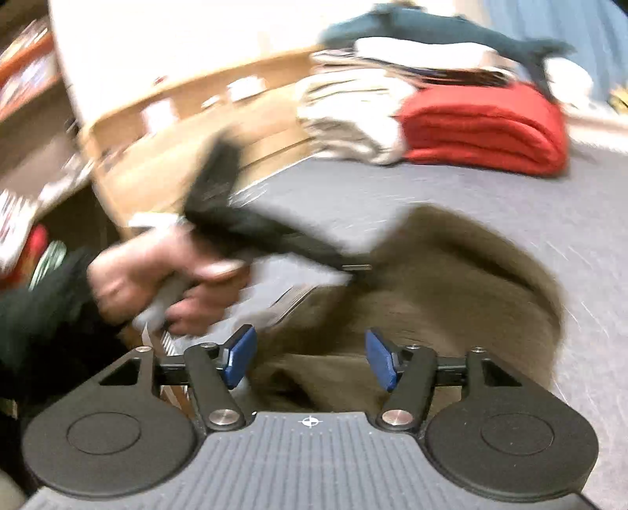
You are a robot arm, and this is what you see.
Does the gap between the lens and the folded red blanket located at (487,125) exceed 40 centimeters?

yes

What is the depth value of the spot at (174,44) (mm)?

1018 millimeters

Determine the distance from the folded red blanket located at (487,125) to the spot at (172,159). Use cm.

117.2 centimeters

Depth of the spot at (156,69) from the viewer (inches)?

40.7 inches

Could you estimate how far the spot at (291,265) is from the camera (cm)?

65.2 centimeters

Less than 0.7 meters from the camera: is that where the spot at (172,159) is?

no

